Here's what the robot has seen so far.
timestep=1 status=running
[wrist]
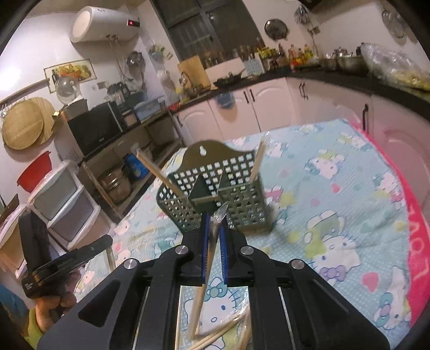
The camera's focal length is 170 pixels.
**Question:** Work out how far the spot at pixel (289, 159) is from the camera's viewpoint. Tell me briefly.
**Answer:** Approximately 40.9 centimetres.

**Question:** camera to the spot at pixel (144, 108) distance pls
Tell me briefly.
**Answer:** 135.4 centimetres.

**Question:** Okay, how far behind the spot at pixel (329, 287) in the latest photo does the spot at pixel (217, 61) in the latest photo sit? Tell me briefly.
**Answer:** Estimated 172.3 centimetres.

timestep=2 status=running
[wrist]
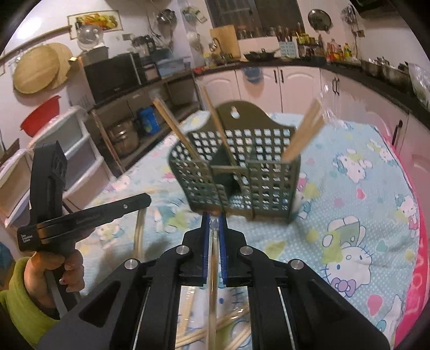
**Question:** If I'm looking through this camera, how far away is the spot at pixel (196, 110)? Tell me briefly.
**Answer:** Approximately 168.6 centimetres.

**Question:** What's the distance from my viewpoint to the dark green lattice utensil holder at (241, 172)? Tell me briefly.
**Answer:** 20.2 centimetres from the camera.

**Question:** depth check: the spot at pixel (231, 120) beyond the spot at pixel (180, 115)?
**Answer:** no

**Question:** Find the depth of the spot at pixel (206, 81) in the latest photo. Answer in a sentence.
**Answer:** Its depth is about 148.7 centimetres.

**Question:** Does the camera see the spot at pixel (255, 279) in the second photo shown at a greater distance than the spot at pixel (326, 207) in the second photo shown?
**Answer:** no

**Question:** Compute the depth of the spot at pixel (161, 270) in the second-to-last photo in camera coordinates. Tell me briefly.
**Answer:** Looks like 6.2 centimetres.

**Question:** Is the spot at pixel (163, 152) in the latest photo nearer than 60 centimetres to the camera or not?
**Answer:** yes

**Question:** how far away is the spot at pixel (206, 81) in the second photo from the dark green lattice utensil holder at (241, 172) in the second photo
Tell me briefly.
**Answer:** Close to 161.4 centimetres.

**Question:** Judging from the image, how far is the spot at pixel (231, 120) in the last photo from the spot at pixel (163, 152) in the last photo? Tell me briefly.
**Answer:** Just about 32.6 centimetres.

